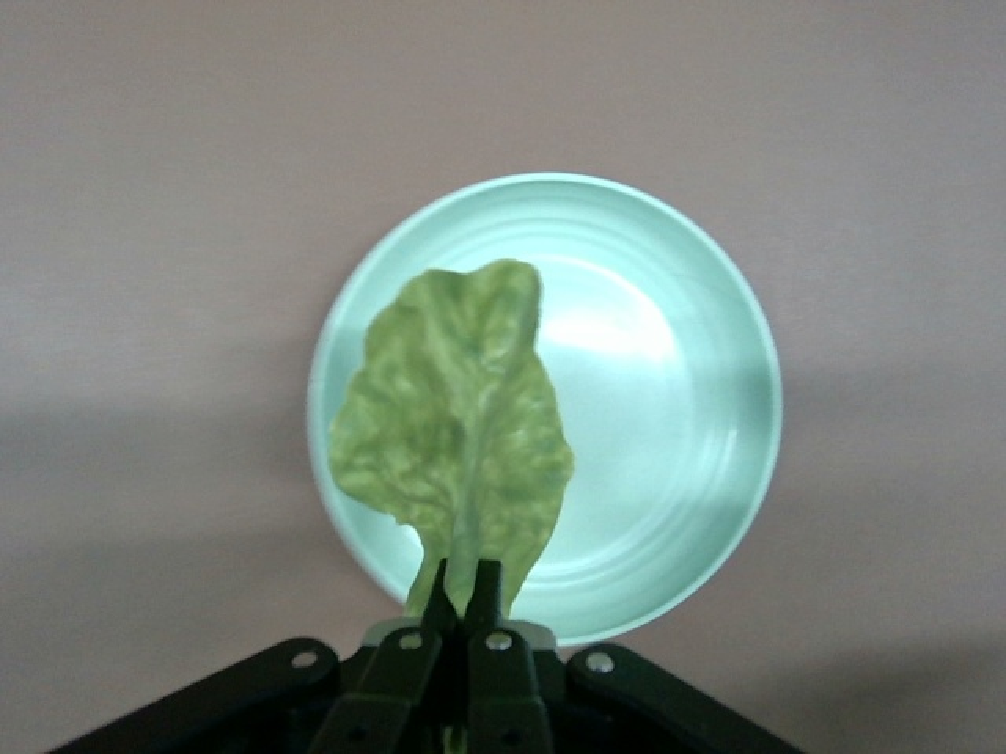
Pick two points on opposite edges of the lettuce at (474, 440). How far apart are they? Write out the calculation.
True size ≈ 6.4 cm
Edge pixels: (331, 466), (561, 425)
Size in the image = sqrt((561 - 331)^2 + (466 - 425)^2) = 234 px
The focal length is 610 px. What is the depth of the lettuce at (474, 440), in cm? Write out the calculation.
Depth = focal length * true size / size in the image = 610 * 6.4 / 234 = 16.7 cm
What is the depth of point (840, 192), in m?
0.294
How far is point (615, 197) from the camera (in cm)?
25.9
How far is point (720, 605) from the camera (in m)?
0.300
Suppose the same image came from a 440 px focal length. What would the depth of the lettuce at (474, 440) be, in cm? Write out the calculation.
Depth = focal length * true size / size in the image = 440 * 6.4 / 234 = 12.0 cm
